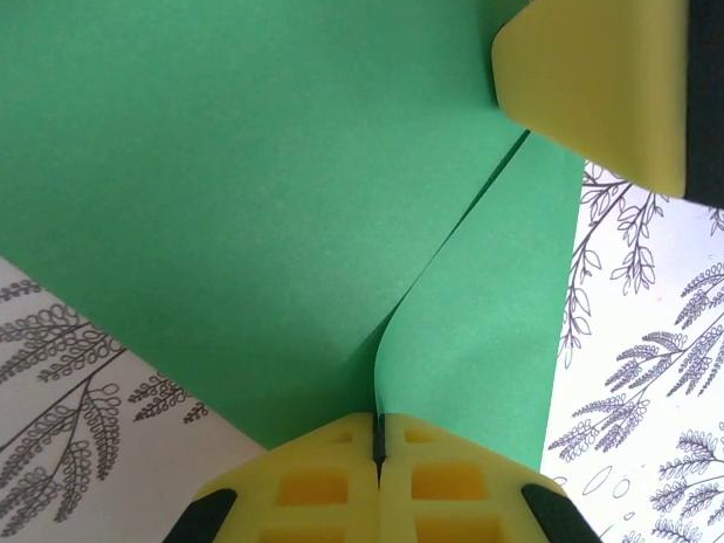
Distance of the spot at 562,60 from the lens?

66 millimeters.

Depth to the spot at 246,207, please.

77 millimeters.

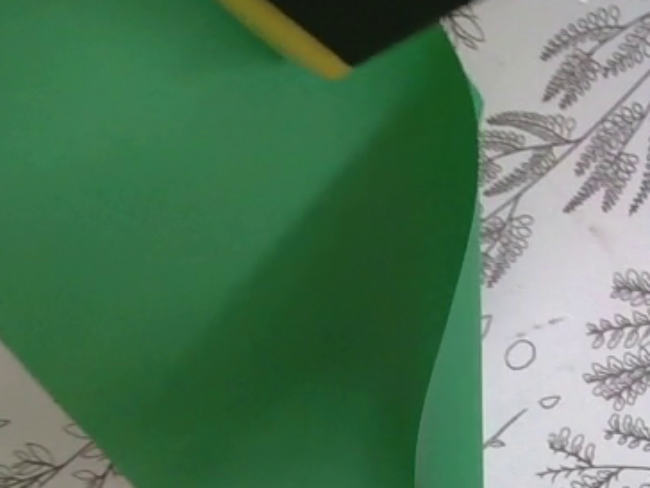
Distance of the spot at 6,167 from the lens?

126 millimeters.

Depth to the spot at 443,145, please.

131 millimeters.

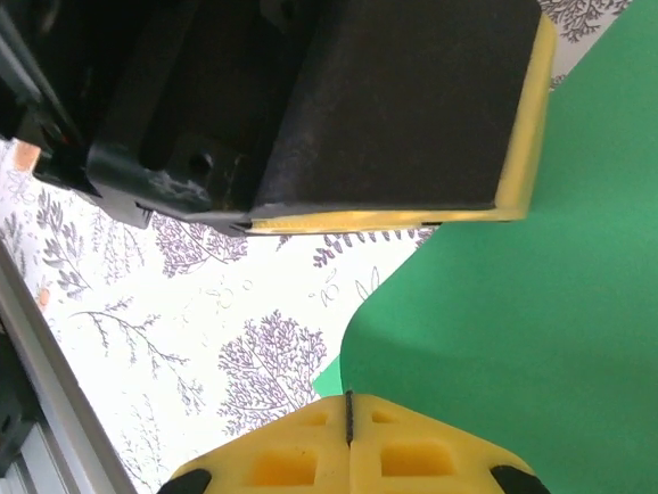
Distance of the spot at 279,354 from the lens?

186 millimeters.

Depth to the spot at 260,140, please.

63 millimeters.

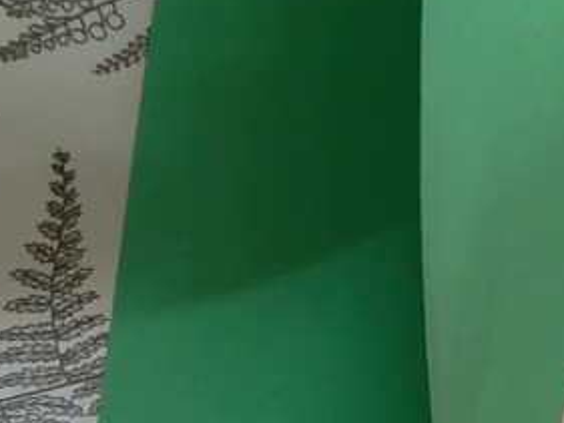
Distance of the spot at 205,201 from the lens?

107 millimeters.

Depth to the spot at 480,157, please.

121 millimeters.

